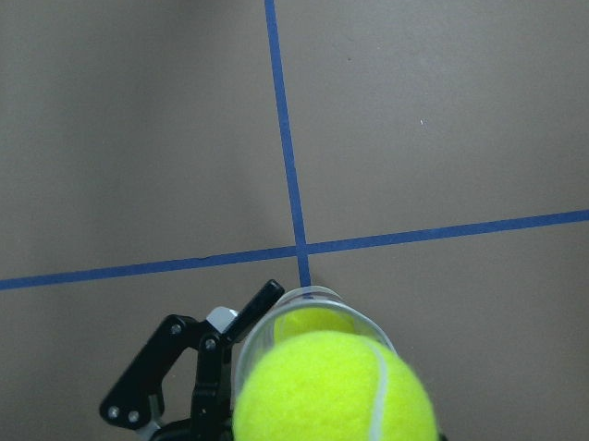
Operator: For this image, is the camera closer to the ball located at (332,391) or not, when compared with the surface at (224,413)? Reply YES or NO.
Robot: YES.
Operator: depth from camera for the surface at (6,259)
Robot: ~42.4 cm.
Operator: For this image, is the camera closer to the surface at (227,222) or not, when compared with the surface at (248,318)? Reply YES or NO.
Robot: NO.
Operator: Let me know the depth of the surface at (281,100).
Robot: ~42.8 cm.
